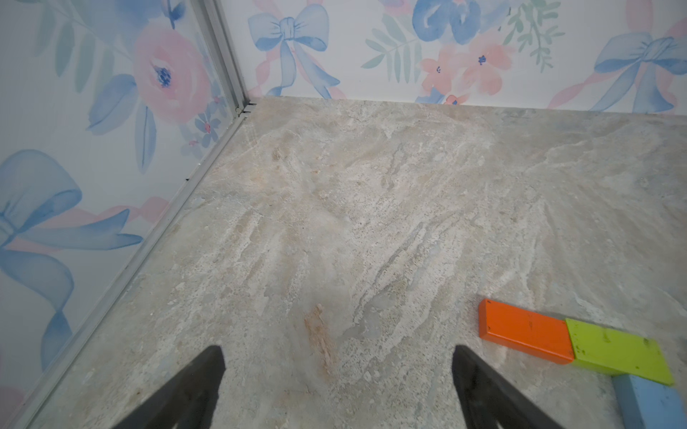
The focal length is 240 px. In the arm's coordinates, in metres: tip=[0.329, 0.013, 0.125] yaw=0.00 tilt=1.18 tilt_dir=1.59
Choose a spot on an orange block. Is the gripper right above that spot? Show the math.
Orange block: at (511, 326)
Going straight down, the gripper lands at: (345, 396)
Offset right in the image ≈ 0.136 m
Offset up in the image ≈ 0.041 m
Image right, in the arm's axes = (cos(yaw), sin(yaw)) = (cos(0.00), sin(0.00)) = (1.000, 0.000)
Image up, in the arm's axes = (-sin(yaw), cos(yaw)) = (0.000, 1.000)
Move = offset right · image right + offset up · image up = 0.136 · (1.000, 0.000) + 0.041 · (0.000, 1.000) = (0.136, 0.041) m
Goal = tip + move = (0.329, 0.013) + (0.136, 0.041) = (0.465, 0.054) m
Length of the move = √(0.136² + 0.041²) = 0.142 m
Lined up (within 0.02 m)? 0.142 ≥ 0.02, so no
